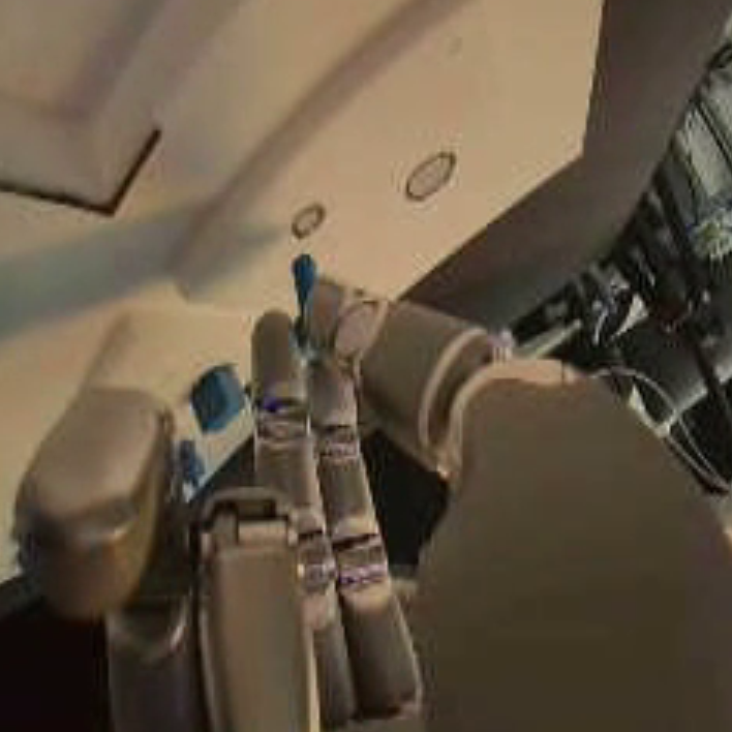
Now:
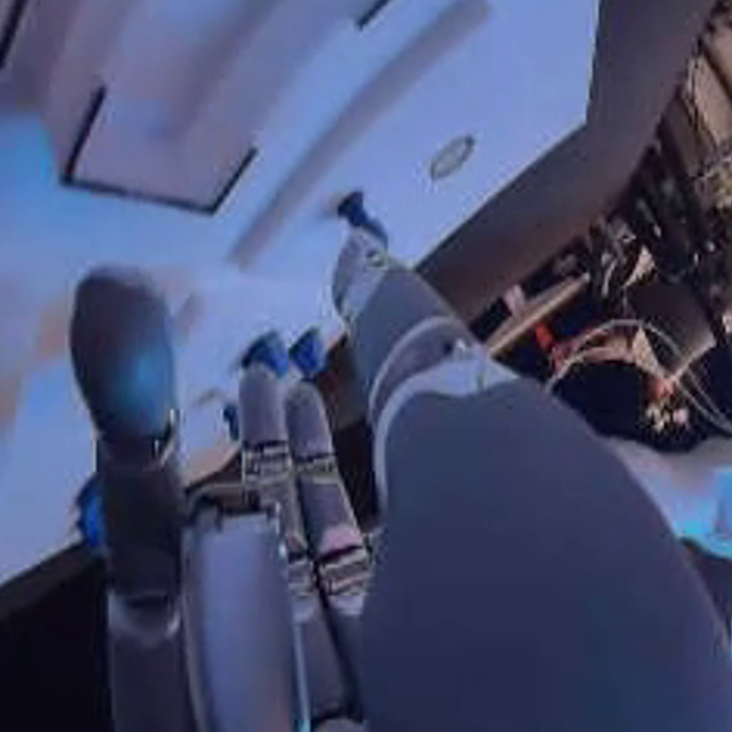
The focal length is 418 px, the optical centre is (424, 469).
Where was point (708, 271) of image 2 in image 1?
[703, 321]
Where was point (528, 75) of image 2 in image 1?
[521, 87]
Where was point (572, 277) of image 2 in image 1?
[563, 324]
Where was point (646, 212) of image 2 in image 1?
[640, 261]
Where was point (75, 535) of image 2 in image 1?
[20, 566]
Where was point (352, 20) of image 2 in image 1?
out of view
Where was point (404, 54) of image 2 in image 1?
[369, 35]
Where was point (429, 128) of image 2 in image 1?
[403, 136]
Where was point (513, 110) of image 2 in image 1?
[503, 127]
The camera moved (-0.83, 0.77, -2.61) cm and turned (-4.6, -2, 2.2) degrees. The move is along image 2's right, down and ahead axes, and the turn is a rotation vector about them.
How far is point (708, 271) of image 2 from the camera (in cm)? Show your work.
In image 1: (703, 321)
Lens distortion: too large to triangulate
Estimated depth ≈ 51.0 cm
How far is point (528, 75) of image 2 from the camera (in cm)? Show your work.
In image 1: (521, 87)
Lens distortion: too large to triangulate
Estimated depth ≈ 14.6 cm
